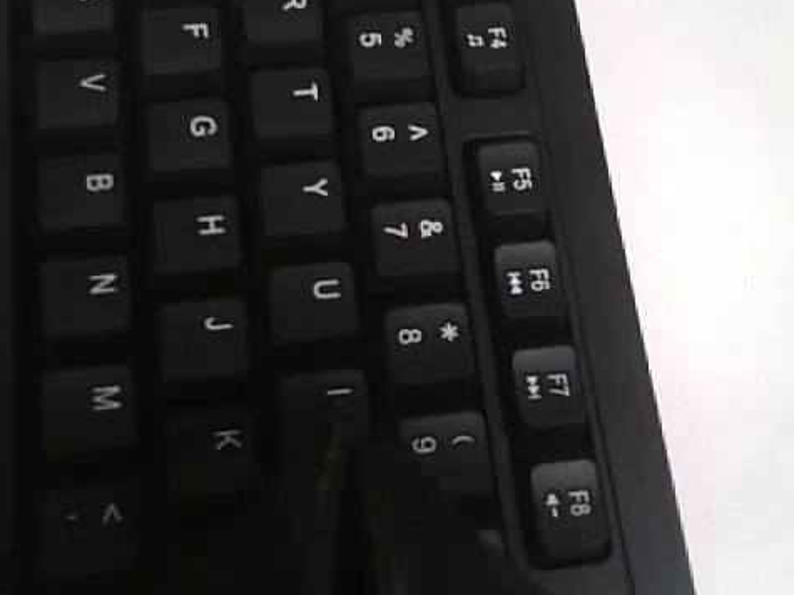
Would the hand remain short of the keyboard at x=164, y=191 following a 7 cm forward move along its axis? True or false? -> false
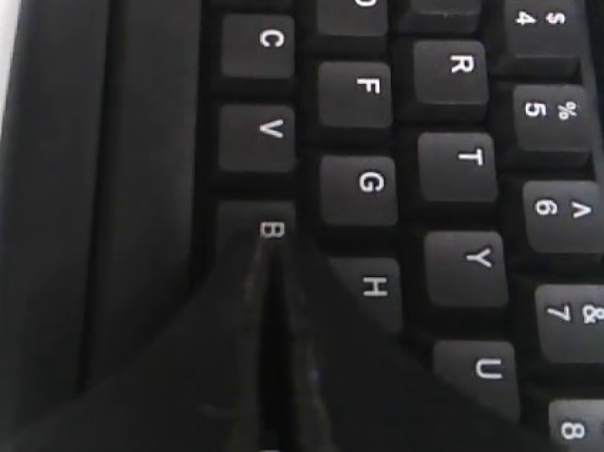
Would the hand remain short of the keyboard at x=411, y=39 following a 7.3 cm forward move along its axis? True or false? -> false
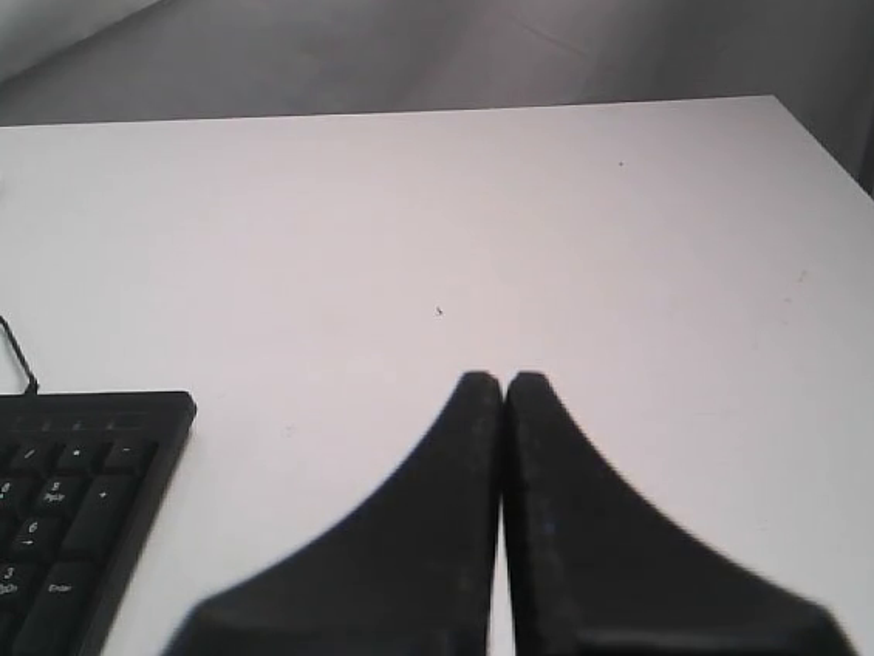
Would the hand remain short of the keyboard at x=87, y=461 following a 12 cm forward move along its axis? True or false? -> true
